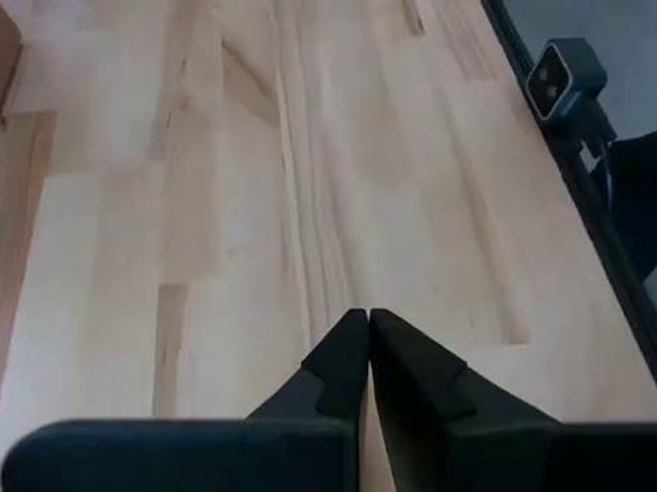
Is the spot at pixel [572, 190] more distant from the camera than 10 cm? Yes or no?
Yes
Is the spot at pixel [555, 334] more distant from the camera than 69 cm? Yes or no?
No
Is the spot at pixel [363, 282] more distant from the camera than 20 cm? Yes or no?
Yes
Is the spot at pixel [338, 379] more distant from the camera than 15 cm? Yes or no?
No
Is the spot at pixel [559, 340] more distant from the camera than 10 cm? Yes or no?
Yes
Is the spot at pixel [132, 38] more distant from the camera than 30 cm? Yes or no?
Yes
